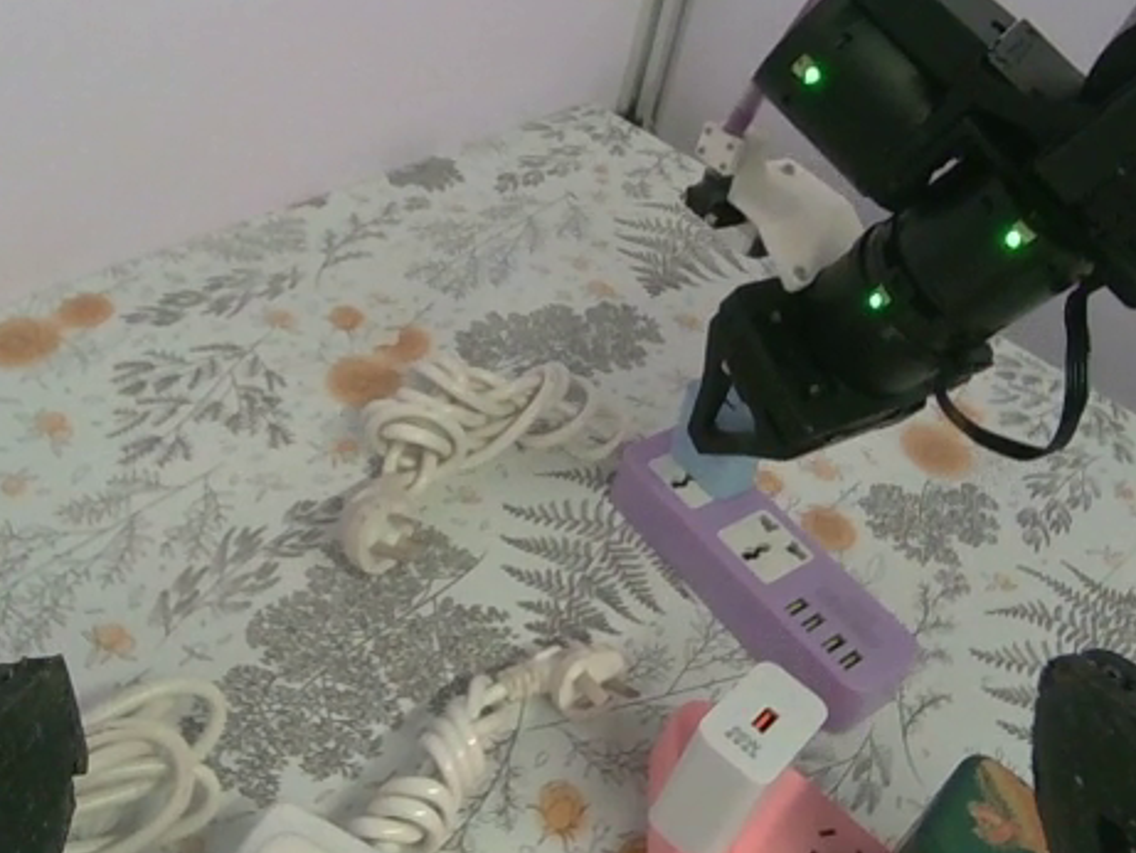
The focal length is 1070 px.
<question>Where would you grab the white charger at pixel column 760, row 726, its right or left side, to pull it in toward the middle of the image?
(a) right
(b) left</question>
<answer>b</answer>
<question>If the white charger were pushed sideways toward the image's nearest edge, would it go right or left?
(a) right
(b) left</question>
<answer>a</answer>
